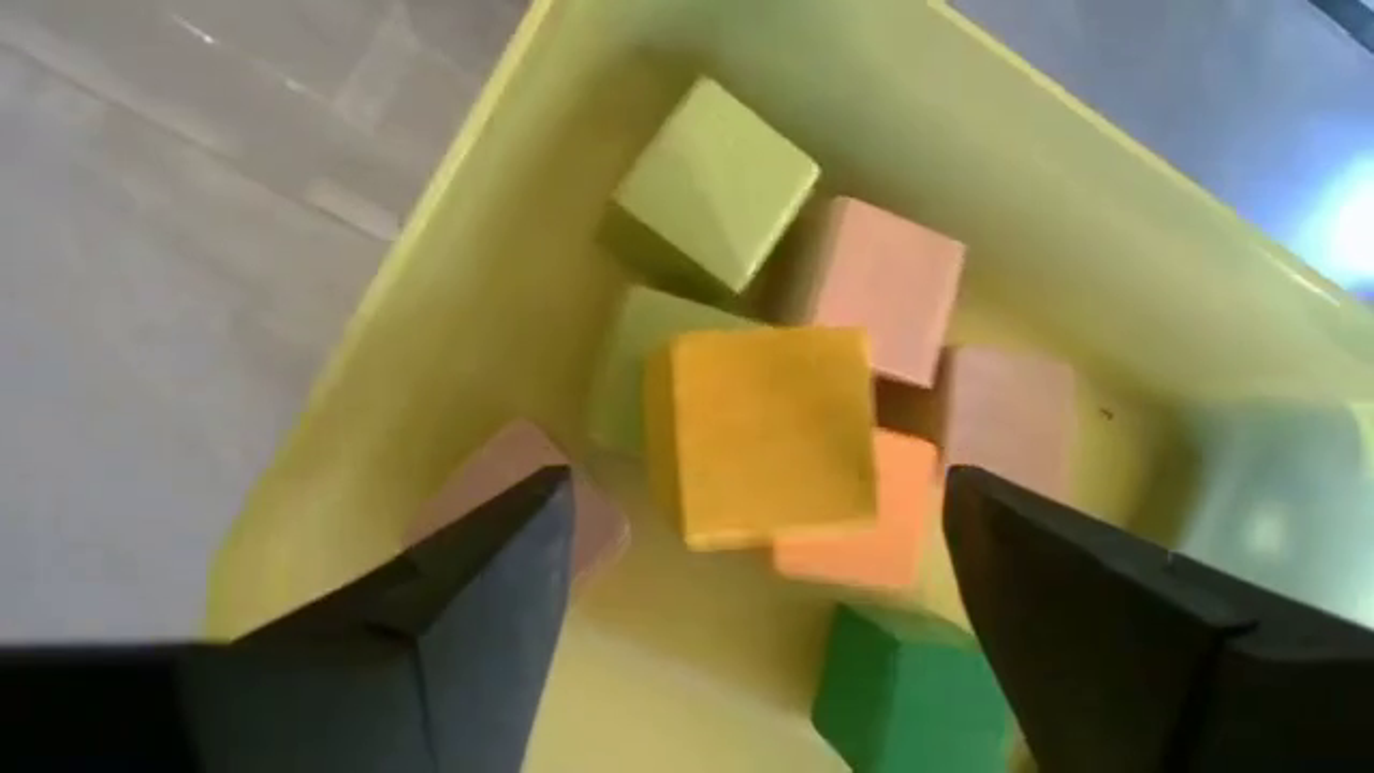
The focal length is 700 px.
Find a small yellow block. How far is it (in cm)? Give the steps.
Location: (756, 394)
Opposite edges: (756, 332), (764, 544)
Size in pixels = sqrt((764 - 756)^2 + (544 - 332)^2) = 212 px
Real size ≈ 3.1 cm
Depth = focal length * real size / size in pixels = 700 * 3.1 / 212 = 10.2 cm
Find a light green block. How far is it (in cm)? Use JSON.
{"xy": [713, 192], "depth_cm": 12.6}
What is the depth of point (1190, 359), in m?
0.151
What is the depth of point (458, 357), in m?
0.147
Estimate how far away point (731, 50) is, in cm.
12.7
